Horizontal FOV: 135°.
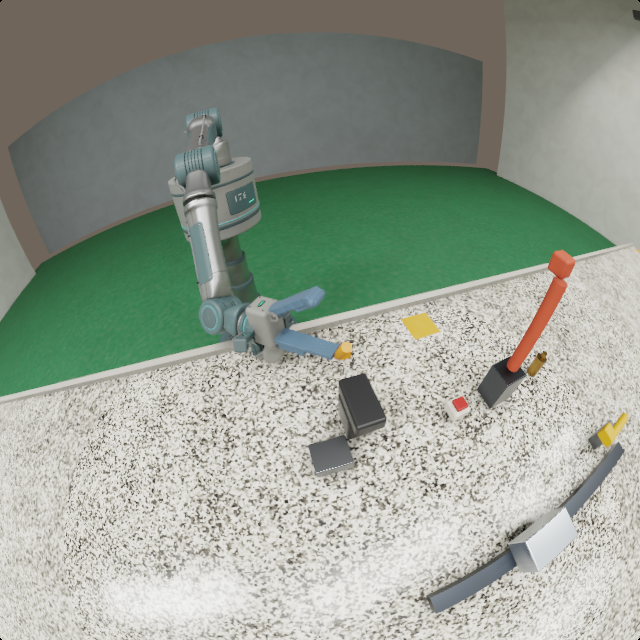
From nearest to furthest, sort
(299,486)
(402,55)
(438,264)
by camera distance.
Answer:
(299,486)
(438,264)
(402,55)

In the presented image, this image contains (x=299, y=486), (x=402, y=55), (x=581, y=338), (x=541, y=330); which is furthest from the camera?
(x=402, y=55)

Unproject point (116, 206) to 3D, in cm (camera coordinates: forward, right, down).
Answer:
(452.7, -456.0, -254.3)

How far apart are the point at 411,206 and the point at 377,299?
2111 mm

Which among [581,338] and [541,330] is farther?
[581,338]

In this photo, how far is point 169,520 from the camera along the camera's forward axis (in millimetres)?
312

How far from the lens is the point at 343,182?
4.314 meters

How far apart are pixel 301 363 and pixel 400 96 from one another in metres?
6.830

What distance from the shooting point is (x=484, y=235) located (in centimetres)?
268.6

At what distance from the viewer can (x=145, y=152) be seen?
404.8 cm

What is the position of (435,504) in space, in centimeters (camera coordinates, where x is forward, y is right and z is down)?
(31.9, 17.4, 27.9)

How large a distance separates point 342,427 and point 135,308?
98.41 inches

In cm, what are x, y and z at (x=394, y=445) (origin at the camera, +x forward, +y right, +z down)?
(40.1, 12.2, 20.5)

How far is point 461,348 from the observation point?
531 mm

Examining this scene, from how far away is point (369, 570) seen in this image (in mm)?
259

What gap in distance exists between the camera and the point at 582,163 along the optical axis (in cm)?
281.4

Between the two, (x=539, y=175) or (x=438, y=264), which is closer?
(x=438, y=264)

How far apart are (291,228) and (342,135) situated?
3.719m

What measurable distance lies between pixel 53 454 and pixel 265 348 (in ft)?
2.003

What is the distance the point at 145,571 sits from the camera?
236mm

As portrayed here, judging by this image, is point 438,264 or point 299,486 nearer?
point 299,486

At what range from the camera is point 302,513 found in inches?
13.08

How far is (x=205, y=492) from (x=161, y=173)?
619.1 centimetres
